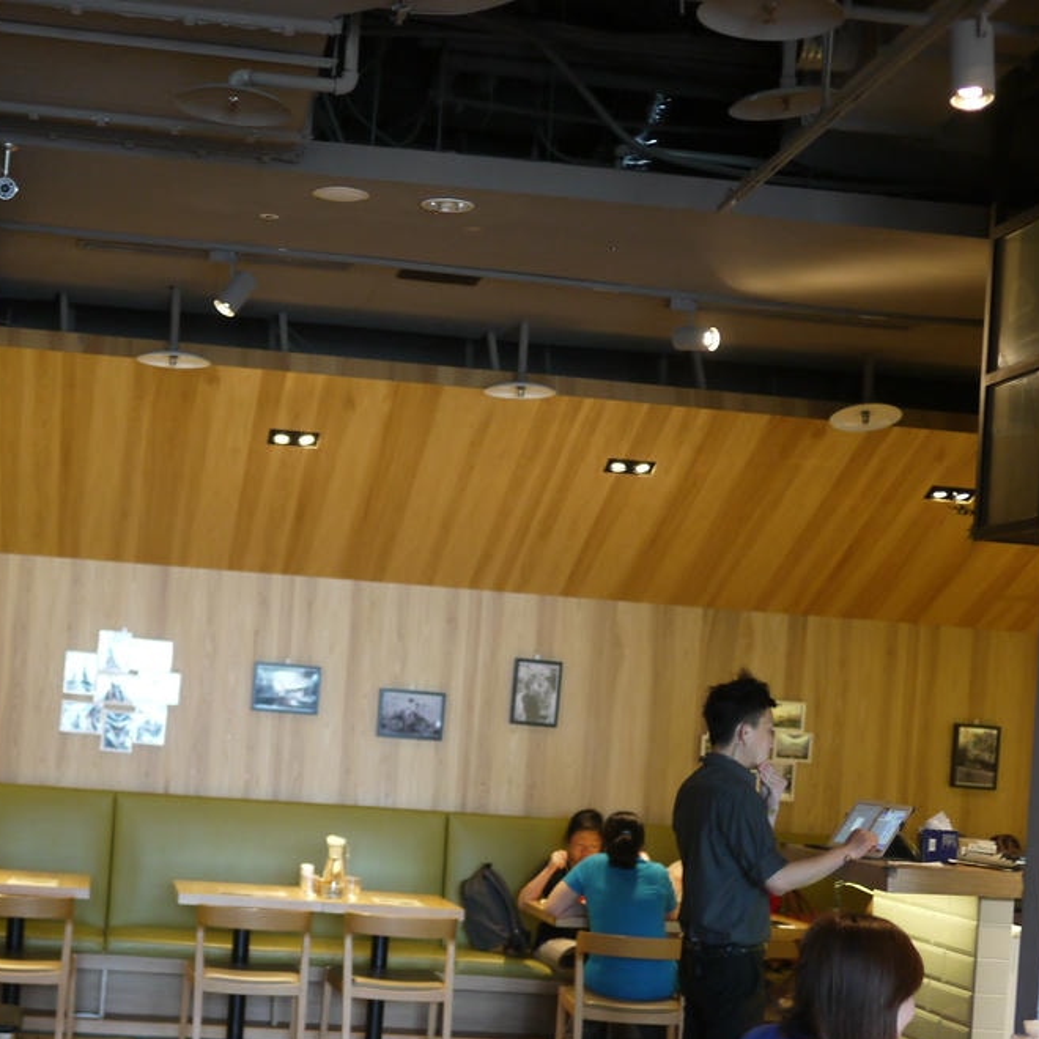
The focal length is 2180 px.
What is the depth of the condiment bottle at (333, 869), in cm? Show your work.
Edge pixels: (337, 834), (331, 897)
True size ≈ 28.1 cm
Apparent size = sqrt((337 - 331)^2 + (897 - 834)^2) = 63 px
Distance = focal length * true size / apparent size = 2180 * 28.1 / 63 = 972.3 cm
